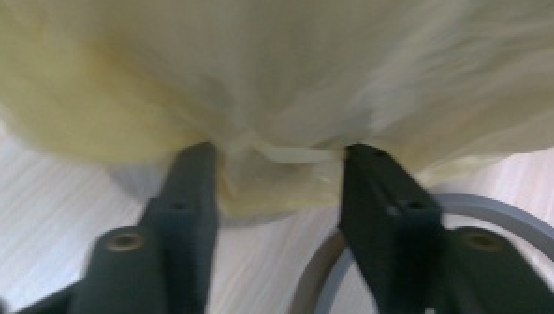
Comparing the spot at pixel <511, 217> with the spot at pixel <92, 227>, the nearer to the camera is the spot at pixel <92, 227>.
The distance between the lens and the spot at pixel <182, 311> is 7.6 centimeters.
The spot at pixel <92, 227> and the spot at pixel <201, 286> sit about 15.3 centimeters from each other.
